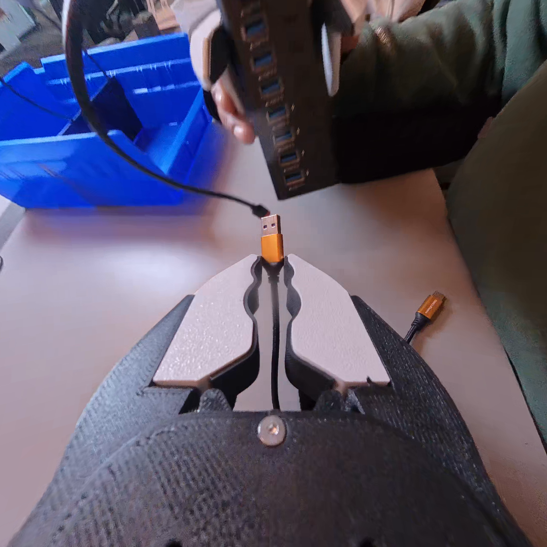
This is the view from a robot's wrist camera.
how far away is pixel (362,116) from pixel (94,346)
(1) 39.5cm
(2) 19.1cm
1
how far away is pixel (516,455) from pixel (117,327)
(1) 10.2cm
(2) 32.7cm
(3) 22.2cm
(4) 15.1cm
2
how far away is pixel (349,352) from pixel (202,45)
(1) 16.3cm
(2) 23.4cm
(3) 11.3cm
1
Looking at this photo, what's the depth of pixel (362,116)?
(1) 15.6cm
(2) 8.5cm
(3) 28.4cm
3
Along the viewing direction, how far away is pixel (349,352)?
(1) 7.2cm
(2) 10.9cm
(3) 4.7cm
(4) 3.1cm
1
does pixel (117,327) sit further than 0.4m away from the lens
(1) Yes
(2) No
2
